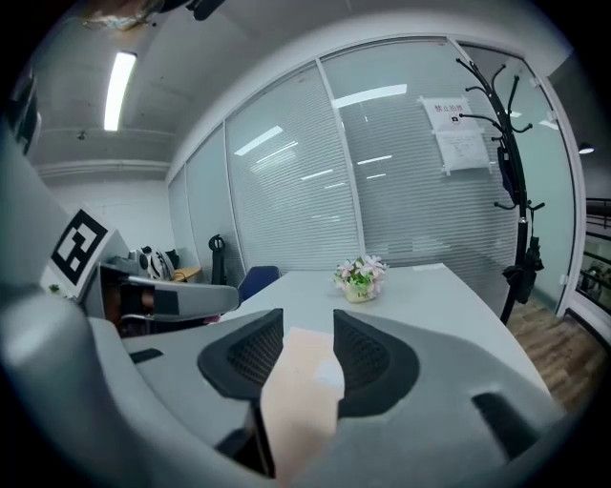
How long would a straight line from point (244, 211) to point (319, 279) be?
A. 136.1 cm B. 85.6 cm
B

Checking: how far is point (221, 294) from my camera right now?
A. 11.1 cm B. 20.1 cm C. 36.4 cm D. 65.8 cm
A

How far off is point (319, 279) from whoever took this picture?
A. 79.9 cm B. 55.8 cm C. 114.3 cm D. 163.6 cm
A

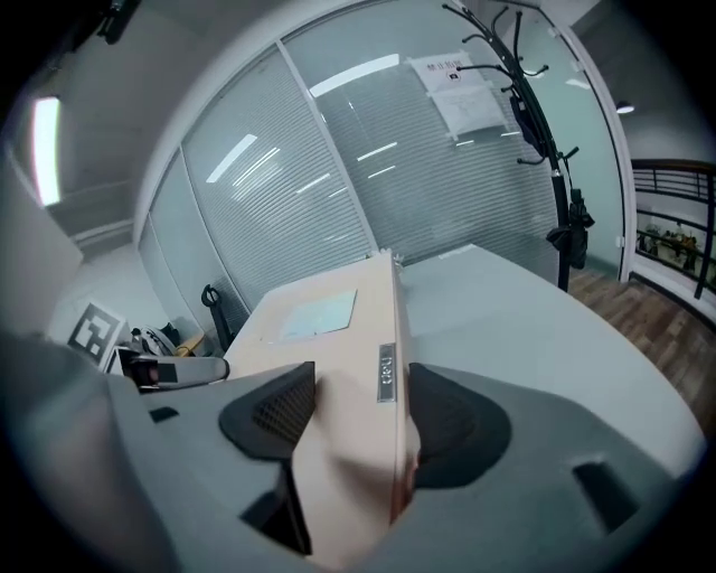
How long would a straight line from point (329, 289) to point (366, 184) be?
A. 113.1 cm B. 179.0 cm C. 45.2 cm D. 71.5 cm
D

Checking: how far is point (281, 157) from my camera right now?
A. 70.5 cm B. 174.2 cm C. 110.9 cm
A

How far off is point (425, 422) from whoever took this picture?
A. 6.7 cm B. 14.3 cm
A

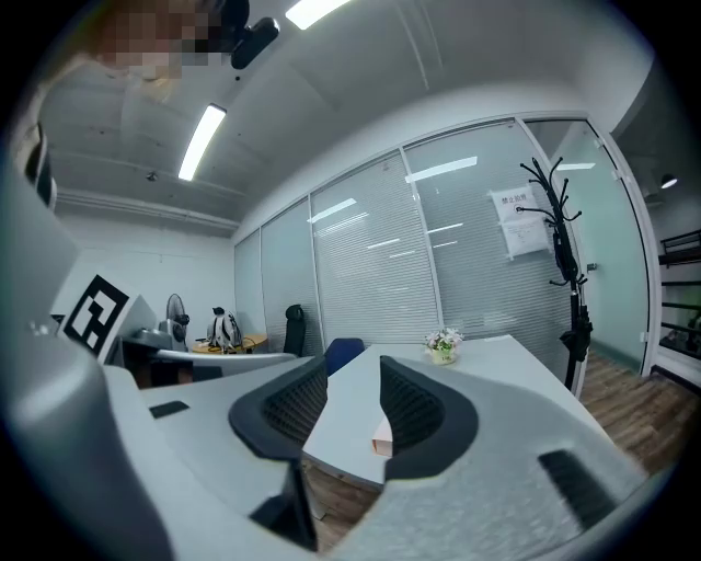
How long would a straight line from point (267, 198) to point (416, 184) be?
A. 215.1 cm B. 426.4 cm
A

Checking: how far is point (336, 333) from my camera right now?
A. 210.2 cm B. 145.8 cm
B

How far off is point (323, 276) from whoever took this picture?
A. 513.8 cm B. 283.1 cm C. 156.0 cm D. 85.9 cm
C

